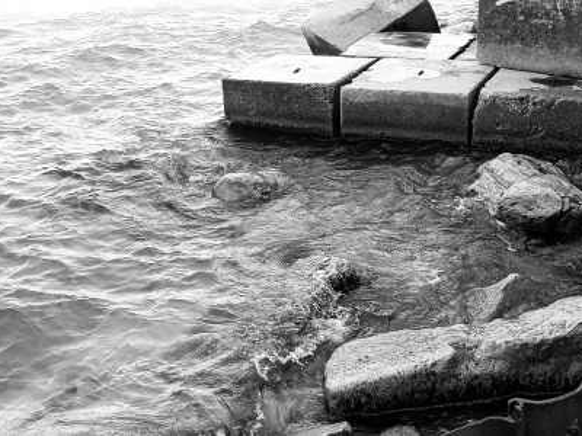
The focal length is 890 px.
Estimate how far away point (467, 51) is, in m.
9.352
